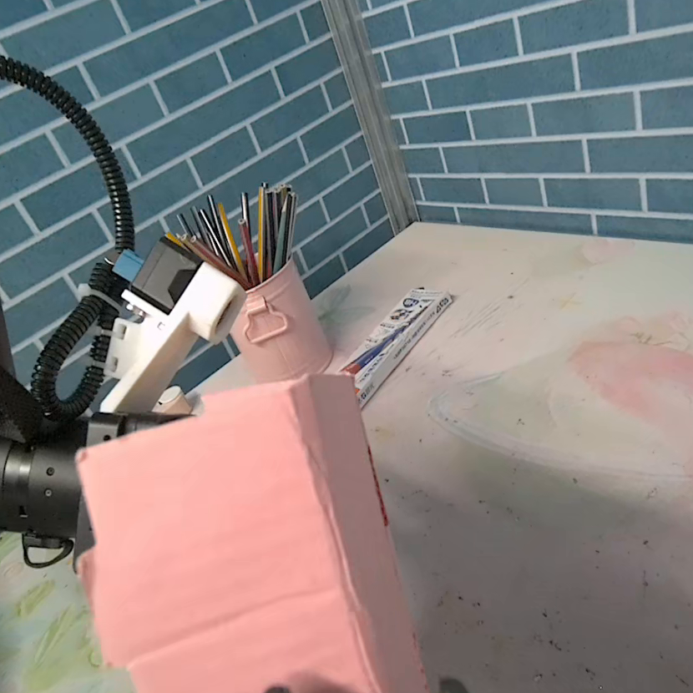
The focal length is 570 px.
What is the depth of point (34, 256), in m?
0.61
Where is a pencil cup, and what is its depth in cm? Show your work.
Location: (283, 345)
Edge pixels: (237, 346), (315, 312)
Apparent size = sqrt((315 - 237)^2 + (346 - 312)^2) = 85 px
True size: about 8.7 cm
Depth = focal length * true size / apparent size = 570 * 8.7 / 85 = 58.3 cm
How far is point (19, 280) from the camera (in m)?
0.61
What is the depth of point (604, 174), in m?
0.62
